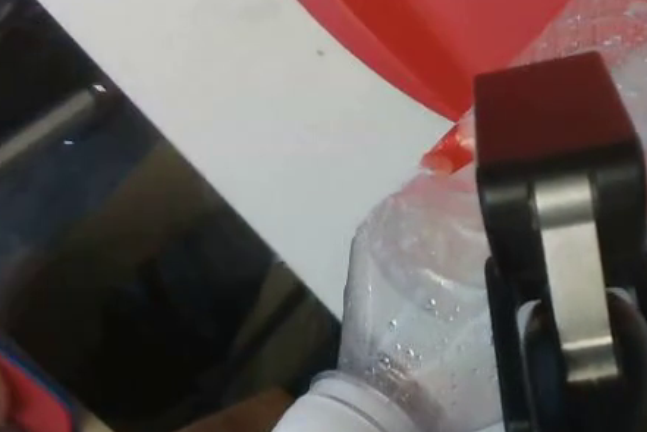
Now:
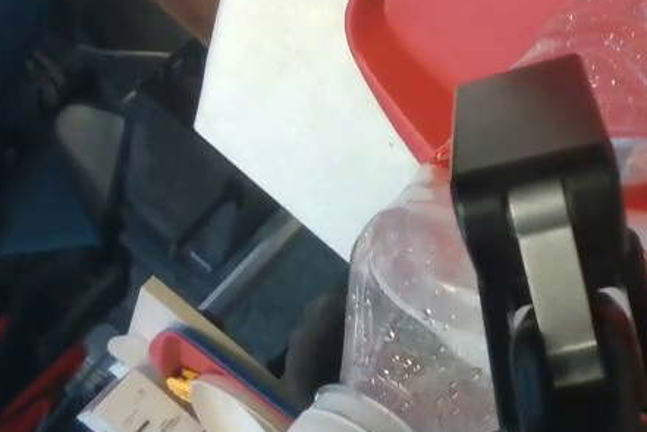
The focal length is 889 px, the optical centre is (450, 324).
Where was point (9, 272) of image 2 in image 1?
out of view
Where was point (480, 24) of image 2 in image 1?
out of view
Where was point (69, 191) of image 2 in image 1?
out of view
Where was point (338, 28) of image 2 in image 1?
out of view
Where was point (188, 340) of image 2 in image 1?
out of view
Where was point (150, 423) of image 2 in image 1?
out of view
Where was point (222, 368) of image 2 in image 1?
out of view
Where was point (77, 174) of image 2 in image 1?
out of view
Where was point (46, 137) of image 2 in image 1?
out of view
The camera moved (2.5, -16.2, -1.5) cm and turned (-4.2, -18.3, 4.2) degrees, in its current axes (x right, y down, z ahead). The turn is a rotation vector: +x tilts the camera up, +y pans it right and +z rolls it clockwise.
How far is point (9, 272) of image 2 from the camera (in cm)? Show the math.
Match in image 1: out of view, so can't triangulate
Depth ≈ 218.5 cm
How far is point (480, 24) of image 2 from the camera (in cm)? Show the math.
Match in image 1: out of view, so can't triangulate
Depth ≈ 39.7 cm
